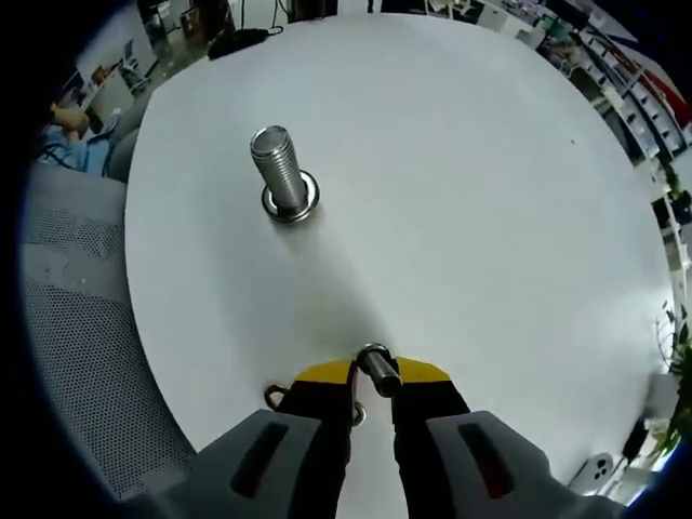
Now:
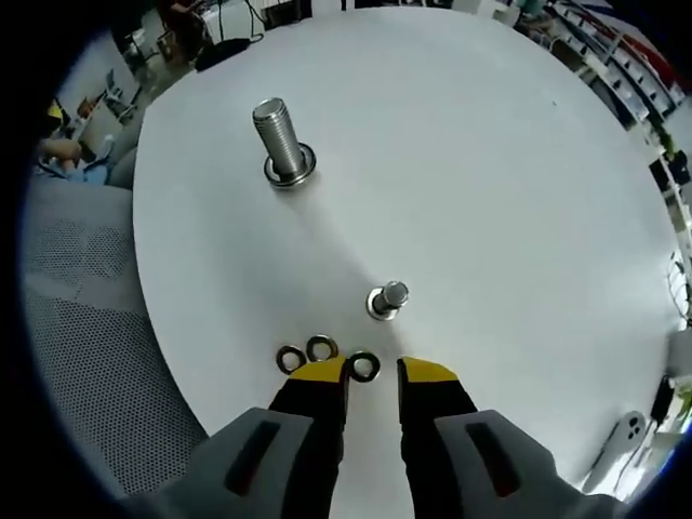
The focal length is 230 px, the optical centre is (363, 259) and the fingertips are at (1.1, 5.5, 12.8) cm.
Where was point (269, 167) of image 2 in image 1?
[268, 197]
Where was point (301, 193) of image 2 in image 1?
[301, 227]
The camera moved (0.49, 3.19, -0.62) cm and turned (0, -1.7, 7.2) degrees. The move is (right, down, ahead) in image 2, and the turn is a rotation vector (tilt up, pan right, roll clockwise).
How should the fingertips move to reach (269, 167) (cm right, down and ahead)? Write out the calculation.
Match in image 1: (268, 197)
Lens distortion: too large to triangulate
Estimated depth ≈ 14.5 cm
Right of the camera ≈ -6.7 cm
Down from the camera ≈ -6.7 cm
Offset = (right, down, depth) − fingertips = (-6.7, -6.7, 14.5) − (1.1, 5.5, 12.8) = (-7.8, -12.2, 1.7) cm
Between the fingers? no
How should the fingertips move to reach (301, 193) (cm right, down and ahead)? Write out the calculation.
Match in image 1: (301, 227)
Lens distortion: too large to triangulate
Estimated depth ≈ 15.4 cm
Right of the camera ≈ -4.5 cm
Down from the camera ≈ -4.7 cm
Offset = (right, down, depth) − fingertips = (-4.5, -4.7, 15.4) − (1.1, 5.5, 12.8) = (-5.6, -10.2, 2.6) cm
Between the fingers? no
